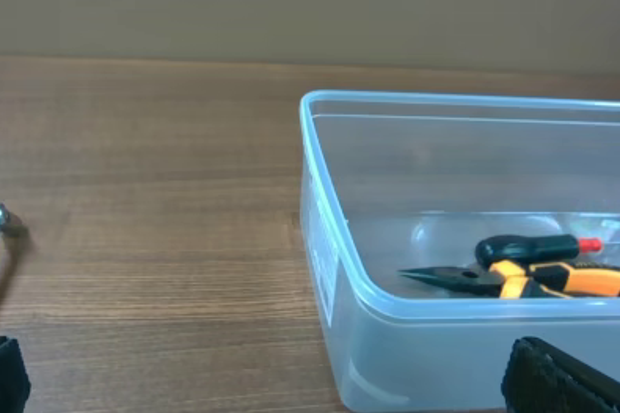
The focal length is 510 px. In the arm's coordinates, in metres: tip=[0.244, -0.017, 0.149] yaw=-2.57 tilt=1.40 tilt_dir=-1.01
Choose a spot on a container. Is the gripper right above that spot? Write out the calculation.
Container: pixel (437, 171)
Where the gripper would land: below the image
Gap right in the image ≈ 0.131 m
Gap up in the image ≈ 0.250 m
Image right, in the arm's axes = (cos(yaw), sin(yaw)) = (cos(-2.57), sin(-2.57)) = (-0.841, -0.541)
Image up, in the arm's axes = (-sin(yaw), cos(yaw)) = (0.541, -0.841)
Move = gap right * image right + gap up * image up = 0.131 * (-0.841, -0.541) + 0.250 * (0.541, -0.841) = (0.025, -0.281) m
Goal = tip + move = (0.244, -0.017) + (0.025, -0.281) = (0.269, -0.298) m
Distance to move = sqrt(0.025^2 + (-0.281)^2) = 0.282 m
Lined up (within 0.02 m)? 0.282 >= 0.02, so no
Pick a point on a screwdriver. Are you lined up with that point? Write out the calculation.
Screwdriver: pixel (525, 250)
Where the gripper would land: below the image
Gap right in the image ≈ 0.183 m
Gap up in the image ≈ 0.195 m
Image right, in the arm's axes = (cos(yaw), sin(yaw)) = (cos(-2.57), sin(-2.57)) = (-0.841, -0.541)
Image up, in the arm's axes = (-sin(yaw), cos(yaw)) = (0.541, -0.841)
Move = gap right * image right + gap up * image up = 0.183 * (-0.841, -0.541) + 0.195 * (0.541, -0.841) = (-0.048, -0.263) m
Goal = tip + move = (0.244, -0.017) + (-0.048, -0.263) = (0.196, -0.280) m
Distance to move = sqrt((-0.048)^2 + (-0.263)^2) = 0.267 m
Lined up (within 0.02 m)? 0.267 >= 0.02, so no
